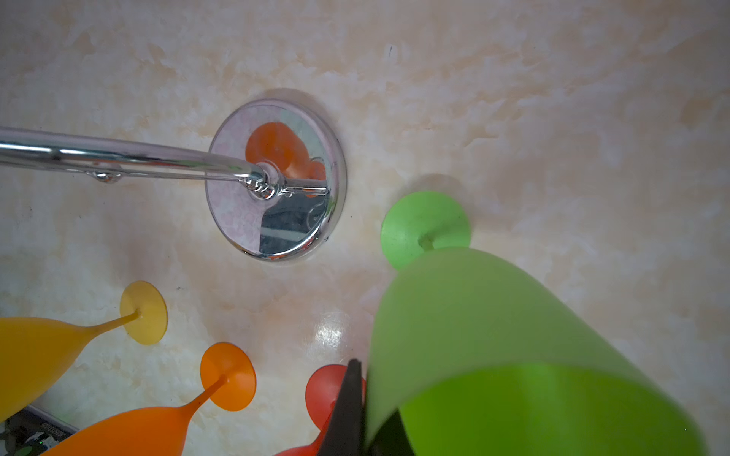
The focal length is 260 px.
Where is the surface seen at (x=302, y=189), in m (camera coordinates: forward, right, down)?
(0.234, -0.056, -0.034)

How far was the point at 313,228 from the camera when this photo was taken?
234 millimetres

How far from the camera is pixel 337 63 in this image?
0.23m

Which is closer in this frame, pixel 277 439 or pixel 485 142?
pixel 485 142

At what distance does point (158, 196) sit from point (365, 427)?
342 mm

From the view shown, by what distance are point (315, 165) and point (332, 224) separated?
0.05 metres

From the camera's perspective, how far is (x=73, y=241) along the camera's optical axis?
13.24 inches

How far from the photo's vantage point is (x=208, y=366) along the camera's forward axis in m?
0.29

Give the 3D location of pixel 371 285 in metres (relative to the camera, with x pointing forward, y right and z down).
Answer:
(0.242, 0.008, 0.050)

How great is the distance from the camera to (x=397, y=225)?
227 mm

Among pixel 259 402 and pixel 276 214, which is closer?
pixel 276 214

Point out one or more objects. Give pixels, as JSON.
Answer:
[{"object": "green wine glass", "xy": [493, 335]}]

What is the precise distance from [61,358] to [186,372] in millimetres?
111

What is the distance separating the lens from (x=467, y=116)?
0.21 meters

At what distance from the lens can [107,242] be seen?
32.2cm

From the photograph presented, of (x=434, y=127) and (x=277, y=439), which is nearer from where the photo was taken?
(x=434, y=127)

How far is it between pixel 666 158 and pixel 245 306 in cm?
38.0

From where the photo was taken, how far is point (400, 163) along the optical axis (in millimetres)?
228
